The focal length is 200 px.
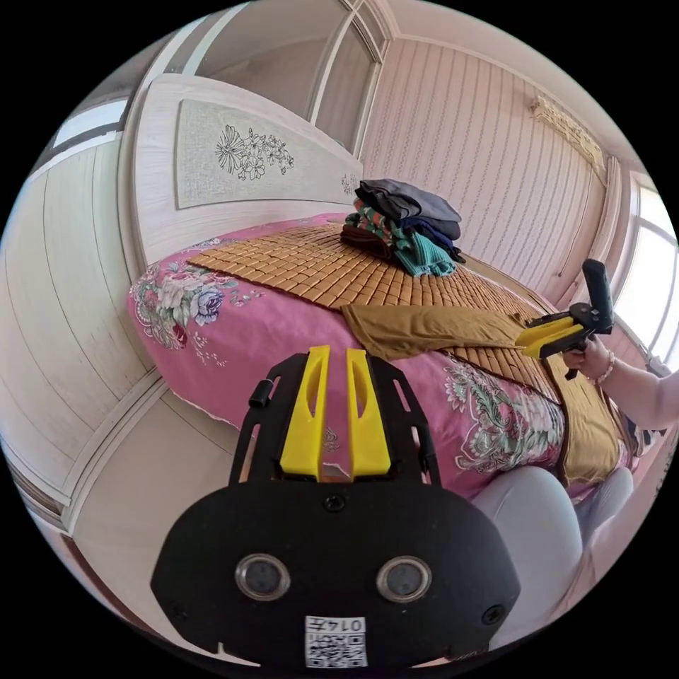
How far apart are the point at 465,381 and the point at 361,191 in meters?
0.605

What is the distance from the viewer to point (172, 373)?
410 mm

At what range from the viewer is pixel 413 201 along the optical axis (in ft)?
1.374

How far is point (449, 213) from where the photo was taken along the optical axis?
52.2 centimetres

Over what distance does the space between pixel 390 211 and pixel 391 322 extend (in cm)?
35.3

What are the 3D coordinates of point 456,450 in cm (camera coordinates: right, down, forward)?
(15.9, 14.4, 22.8)

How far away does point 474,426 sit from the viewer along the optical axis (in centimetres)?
22.4

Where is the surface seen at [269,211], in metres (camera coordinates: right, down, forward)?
(-0.311, -0.575, 0.697)

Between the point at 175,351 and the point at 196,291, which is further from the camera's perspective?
the point at 175,351

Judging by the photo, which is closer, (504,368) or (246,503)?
(246,503)

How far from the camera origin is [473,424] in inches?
8.82

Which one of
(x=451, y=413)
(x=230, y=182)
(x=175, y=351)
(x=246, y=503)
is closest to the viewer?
(x=246, y=503)

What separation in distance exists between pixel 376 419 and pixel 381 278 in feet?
1.449

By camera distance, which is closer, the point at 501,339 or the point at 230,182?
the point at 501,339

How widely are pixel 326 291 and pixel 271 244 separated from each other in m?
0.326

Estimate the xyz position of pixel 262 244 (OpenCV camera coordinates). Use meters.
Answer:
(-0.233, -0.300, 0.512)

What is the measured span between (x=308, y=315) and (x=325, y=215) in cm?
115.1

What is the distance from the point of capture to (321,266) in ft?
1.444

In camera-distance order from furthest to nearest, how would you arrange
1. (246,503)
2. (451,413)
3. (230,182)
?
(230,182) → (451,413) → (246,503)

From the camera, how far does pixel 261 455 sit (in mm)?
62

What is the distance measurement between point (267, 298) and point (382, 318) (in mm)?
187

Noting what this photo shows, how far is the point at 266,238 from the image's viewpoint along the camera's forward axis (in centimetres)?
56.3

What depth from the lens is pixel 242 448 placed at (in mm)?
64
